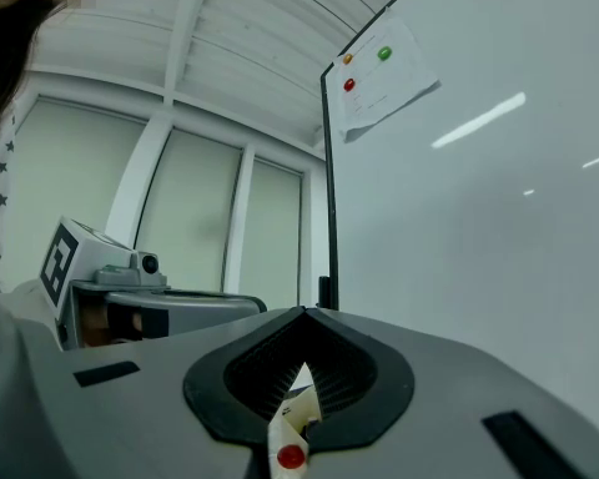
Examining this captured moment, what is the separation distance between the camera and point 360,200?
0.909ft

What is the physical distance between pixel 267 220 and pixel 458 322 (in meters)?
1.870

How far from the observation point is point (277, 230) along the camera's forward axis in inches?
77.84

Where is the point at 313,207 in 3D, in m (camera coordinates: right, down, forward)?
(0.166, -0.367, 2.152)

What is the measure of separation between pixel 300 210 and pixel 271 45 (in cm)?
166.5

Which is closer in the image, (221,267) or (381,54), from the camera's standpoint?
(381,54)

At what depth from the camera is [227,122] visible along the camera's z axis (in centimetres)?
159.0

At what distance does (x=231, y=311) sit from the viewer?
109 mm

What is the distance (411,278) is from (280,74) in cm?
187.3

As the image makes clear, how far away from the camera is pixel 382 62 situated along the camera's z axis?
0.239 metres

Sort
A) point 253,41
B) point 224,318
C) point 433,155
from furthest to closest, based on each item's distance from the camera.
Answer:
point 253,41 > point 433,155 > point 224,318

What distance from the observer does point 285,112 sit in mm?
1683

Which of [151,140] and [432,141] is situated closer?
[432,141]

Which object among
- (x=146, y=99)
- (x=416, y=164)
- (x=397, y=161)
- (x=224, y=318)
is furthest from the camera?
(x=146, y=99)

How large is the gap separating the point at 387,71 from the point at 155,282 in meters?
0.438

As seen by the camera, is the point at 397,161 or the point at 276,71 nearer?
the point at 397,161

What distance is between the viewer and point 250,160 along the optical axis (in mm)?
1735

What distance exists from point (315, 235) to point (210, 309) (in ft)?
6.673

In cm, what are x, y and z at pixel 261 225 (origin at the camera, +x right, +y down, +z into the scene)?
(-38.6, -14.1, 188.8)

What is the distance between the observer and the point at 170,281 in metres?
1.361

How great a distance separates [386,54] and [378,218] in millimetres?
311

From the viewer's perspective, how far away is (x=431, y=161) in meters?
0.181

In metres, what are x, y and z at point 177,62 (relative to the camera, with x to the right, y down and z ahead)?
(-0.986, -1.343, 0.944)
